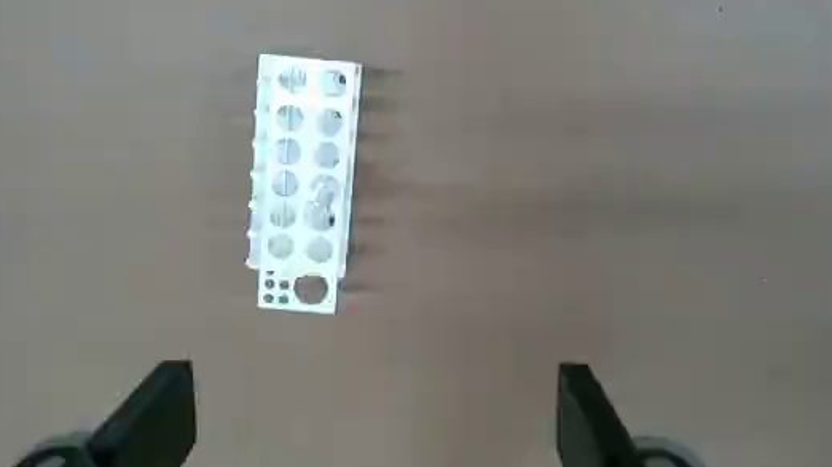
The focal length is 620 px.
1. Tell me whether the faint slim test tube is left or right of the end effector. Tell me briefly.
Should be left.
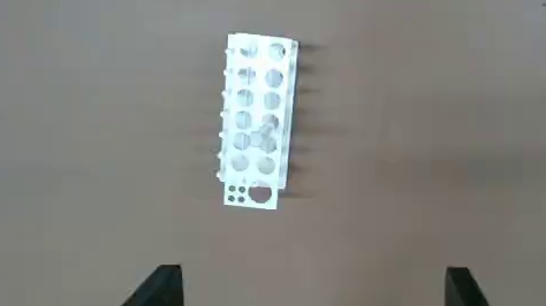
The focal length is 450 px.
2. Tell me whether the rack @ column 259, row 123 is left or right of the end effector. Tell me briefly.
Should be left.
